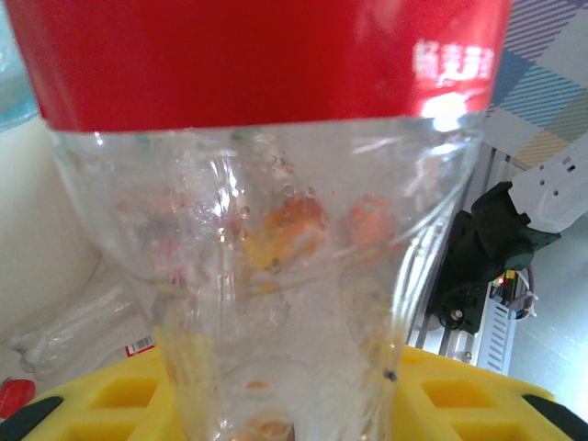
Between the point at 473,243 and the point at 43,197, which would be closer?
the point at 43,197

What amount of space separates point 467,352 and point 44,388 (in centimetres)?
46.7

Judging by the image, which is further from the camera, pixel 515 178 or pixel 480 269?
pixel 480 269

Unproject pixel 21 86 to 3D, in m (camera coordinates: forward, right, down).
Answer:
(0.191, -0.143, -0.072)

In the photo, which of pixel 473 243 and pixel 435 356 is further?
pixel 473 243

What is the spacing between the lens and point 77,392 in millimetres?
64

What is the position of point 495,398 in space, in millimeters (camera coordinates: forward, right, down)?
(61, 35, 30)

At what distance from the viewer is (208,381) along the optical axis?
0.057 m

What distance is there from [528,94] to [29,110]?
28.20 inches

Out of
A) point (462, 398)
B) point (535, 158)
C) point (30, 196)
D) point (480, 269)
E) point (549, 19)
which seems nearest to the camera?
point (462, 398)

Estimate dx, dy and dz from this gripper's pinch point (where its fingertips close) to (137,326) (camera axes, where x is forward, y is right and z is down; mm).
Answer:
(293, -164, 78)

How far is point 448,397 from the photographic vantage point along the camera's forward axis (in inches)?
2.69

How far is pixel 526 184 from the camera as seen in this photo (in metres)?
0.387

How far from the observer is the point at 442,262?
20.20 inches

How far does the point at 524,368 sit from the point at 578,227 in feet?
1.059

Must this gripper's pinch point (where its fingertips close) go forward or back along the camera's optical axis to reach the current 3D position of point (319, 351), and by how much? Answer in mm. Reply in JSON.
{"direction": "back", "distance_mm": 37}

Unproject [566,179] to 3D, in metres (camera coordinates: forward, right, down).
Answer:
(0.349, 0.272, -0.041)

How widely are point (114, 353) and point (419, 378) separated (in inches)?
14.85

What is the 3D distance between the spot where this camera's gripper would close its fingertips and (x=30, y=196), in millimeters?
242

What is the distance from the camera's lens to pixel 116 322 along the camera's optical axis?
15.13 inches

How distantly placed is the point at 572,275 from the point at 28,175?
711mm

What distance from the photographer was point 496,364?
0.453m

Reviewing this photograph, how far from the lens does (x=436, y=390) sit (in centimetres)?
6.9

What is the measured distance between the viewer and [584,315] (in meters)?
0.524

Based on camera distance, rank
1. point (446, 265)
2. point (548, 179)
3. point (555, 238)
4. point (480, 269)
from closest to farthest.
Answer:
1. point (548, 179)
2. point (555, 238)
3. point (480, 269)
4. point (446, 265)

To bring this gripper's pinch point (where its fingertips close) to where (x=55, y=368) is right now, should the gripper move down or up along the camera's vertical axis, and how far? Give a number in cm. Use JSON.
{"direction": "down", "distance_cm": 10.2}

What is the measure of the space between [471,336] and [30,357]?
491 mm
